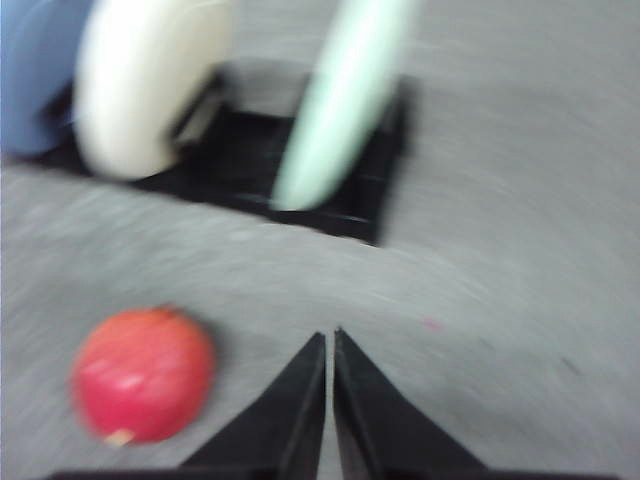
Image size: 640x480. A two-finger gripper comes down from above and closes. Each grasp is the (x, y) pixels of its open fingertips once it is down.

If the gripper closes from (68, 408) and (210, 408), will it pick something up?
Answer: Yes

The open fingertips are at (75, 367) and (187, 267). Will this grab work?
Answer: No

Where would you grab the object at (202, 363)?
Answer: [[88, 443], [201, 319]]

